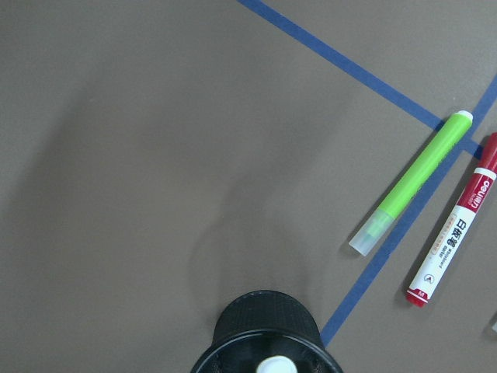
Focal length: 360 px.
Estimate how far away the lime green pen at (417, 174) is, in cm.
27.0
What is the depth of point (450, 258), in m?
0.26
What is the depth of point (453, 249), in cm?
26.4
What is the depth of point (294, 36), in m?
0.29
